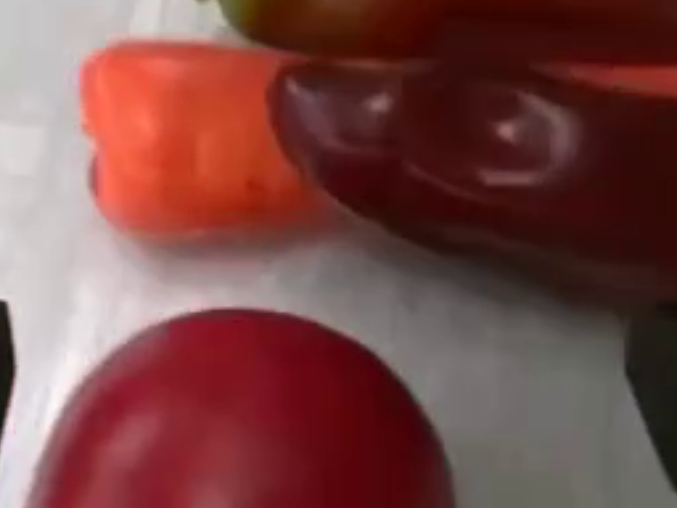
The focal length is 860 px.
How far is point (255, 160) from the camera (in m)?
0.167
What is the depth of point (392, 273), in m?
0.191
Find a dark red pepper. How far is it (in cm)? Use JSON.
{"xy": [622, 189], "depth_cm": 14.7}
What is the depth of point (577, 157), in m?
0.146
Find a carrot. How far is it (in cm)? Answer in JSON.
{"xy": [194, 175], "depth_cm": 16.8}
